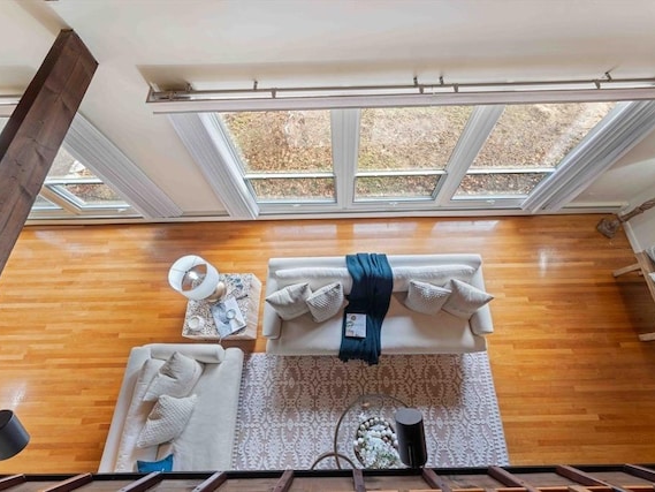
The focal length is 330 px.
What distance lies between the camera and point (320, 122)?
2.30 meters

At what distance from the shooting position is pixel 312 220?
3.42 metres

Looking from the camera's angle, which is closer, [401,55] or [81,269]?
[401,55]

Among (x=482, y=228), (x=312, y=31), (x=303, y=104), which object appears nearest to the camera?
(x=312, y=31)

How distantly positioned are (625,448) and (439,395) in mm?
1327

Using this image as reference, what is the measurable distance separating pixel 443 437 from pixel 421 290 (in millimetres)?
1092

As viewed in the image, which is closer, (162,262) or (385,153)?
(385,153)

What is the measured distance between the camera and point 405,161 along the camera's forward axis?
276cm

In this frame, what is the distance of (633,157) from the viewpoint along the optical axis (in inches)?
97.9

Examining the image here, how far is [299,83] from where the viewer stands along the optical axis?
1.91 metres

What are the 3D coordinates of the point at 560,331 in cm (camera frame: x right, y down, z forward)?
(197, 72, 269)

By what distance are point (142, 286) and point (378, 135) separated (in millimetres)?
2549

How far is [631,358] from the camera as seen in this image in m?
2.55

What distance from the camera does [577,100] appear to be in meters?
1.81

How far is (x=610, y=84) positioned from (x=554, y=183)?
1.11 metres

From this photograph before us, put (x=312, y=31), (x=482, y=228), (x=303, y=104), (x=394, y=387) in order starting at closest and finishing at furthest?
(x=312, y=31) < (x=303, y=104) < (x=394, y=387) < (x=482, y=228)

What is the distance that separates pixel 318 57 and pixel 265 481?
6.68ft

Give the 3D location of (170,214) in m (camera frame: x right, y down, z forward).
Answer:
(-1.58, -0.32, 3.37)

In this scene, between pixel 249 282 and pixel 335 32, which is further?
pixel 249 282

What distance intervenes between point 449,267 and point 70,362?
3180 mm

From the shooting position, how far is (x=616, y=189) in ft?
9.53

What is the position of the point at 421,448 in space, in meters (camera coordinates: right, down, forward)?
(0.40, 0.84, 1.35)

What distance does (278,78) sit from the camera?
1.88m
